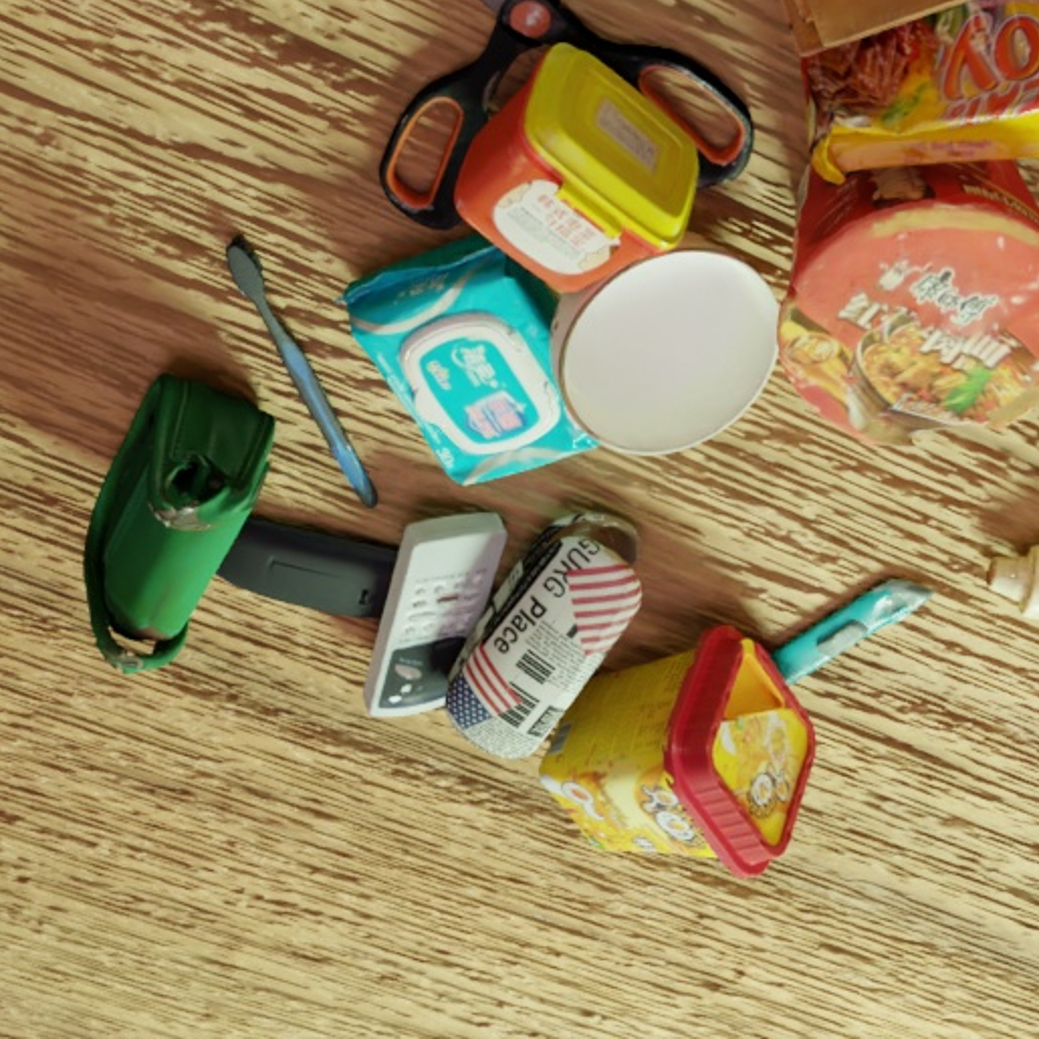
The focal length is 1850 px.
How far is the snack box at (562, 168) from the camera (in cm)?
83.0
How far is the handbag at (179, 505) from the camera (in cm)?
95.5
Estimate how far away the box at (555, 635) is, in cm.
102.8
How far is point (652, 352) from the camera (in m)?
0.872
